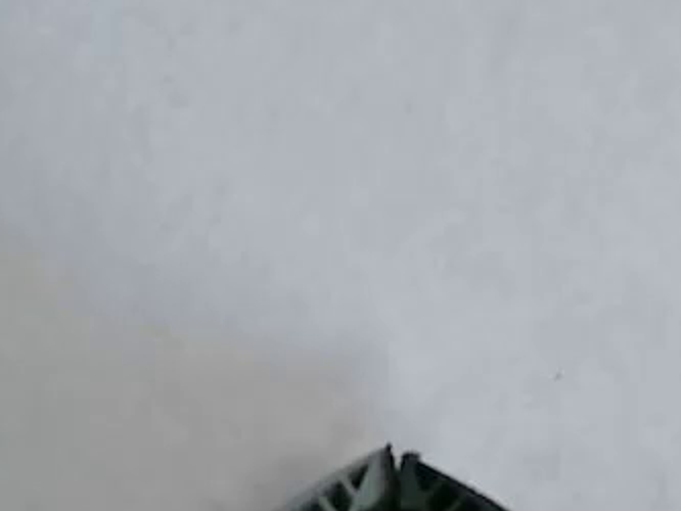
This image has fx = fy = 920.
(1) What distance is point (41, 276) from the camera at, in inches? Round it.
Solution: 6 in
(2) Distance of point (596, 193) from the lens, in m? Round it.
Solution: 0.16 m
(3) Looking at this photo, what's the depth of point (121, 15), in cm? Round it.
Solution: 17 cm
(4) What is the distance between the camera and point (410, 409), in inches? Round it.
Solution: 6 in
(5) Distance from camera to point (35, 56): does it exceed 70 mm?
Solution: yes
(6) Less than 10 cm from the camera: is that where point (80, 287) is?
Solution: no
